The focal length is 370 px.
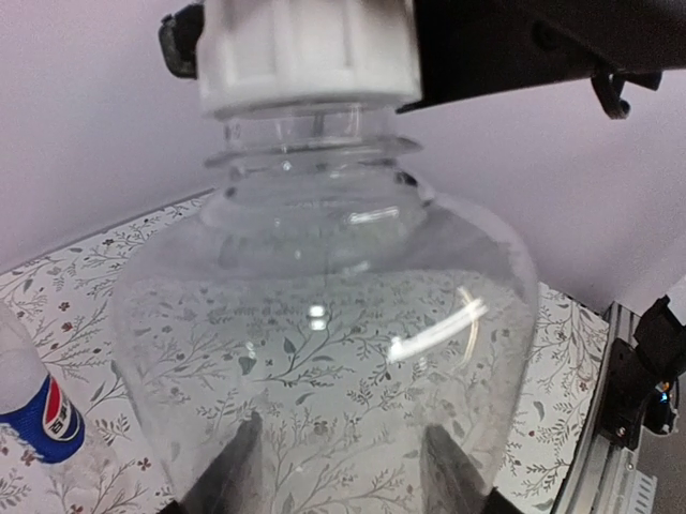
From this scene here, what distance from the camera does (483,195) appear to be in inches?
25.06

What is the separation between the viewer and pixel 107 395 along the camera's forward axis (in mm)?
305

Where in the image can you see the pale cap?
(306, 48)

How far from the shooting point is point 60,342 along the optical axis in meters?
0.339

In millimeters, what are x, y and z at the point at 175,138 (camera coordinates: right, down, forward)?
(-288, -199, 577)

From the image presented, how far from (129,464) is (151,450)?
0.026 meters

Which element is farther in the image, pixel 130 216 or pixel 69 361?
pixel 130 216

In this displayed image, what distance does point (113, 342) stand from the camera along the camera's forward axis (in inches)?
14.00

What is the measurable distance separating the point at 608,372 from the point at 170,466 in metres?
0.545

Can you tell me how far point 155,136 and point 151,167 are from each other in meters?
0.056

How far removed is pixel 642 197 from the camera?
449 mm

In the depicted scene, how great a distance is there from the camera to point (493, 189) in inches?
24.36

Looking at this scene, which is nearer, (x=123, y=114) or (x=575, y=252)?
(x=123, y=114)

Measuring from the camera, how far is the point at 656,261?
1.536 feet

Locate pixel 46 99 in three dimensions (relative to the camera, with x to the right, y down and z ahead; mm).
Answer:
(-417, -218, 373)

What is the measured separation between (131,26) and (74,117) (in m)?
0.161

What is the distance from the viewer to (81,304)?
0.393 meters

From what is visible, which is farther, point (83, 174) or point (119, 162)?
point (119, 162)

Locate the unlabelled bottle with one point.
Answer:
[322,321]
